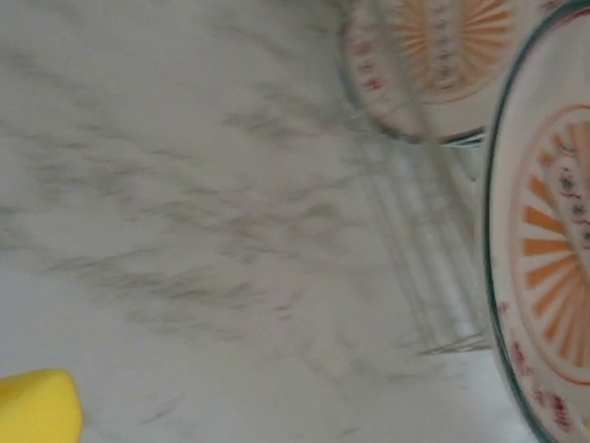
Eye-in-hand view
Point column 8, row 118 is 0 cm above the countertop.
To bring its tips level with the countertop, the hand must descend 19 cm.
